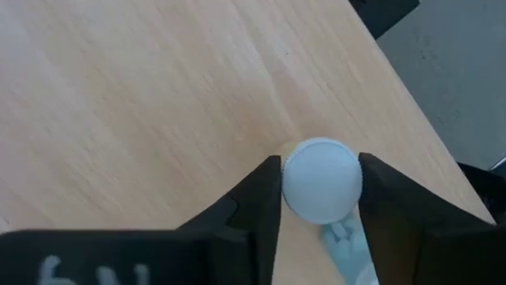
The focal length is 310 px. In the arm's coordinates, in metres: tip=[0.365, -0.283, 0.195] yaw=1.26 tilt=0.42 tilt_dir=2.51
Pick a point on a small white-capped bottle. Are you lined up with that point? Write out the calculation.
Small white-capped bottle: at (322, 180)
Where the gripper would land: (315, 169)
Error right in the image ≈ -0.002 m
Error up in the image ≈ -0.001 m
Image right, in the arm's axes = (cos(yaw), sin(yaw)) = (cos(1.26), sin(1.26)) = (0.306, 0.952)
Image up, in the arm's axes = (-sin(yaw), cos(yaw)) = (-0.952, 0.306)
Move = error right · image right + error up · image up = -0.002 · (0.306, 0.952) + (-0.001) · (-0.952, 0.306) = (0.000, -0.002) m
New position = tip + move = (0.365, -0.283) + (0.000, -0.002) = (0.365, -0.285) m
Length of the move = √(0.000² + (-0.002)²) = 0.002 m
Lined up (within 0.02 m)? 0.002 < 0.02, so yes
